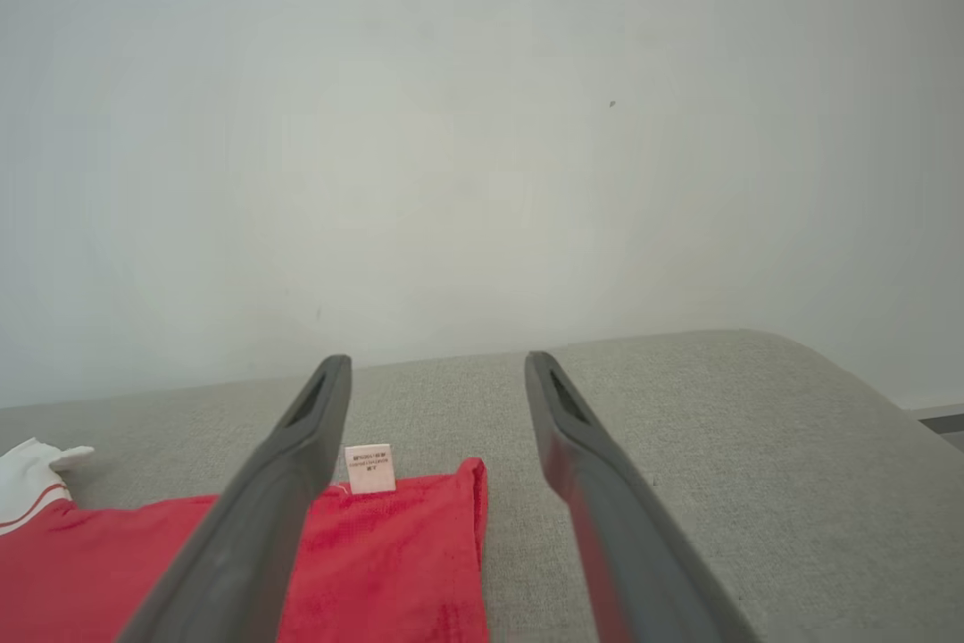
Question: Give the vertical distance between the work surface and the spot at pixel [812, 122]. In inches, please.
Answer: 6.9 inches

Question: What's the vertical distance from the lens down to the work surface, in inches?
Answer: 8.0 inches

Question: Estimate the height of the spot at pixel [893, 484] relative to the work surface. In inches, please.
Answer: 0.0 inches

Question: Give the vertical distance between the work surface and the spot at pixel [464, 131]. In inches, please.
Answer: 7.5 inches

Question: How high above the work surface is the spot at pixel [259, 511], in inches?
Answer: 6.0 inches

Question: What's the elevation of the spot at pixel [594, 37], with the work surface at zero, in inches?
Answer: 10.7 inches

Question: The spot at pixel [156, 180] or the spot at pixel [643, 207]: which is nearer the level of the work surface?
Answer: the spot at pixel [643, 207]

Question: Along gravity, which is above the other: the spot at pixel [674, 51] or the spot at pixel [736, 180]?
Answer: the spot at pixel [674, 51]

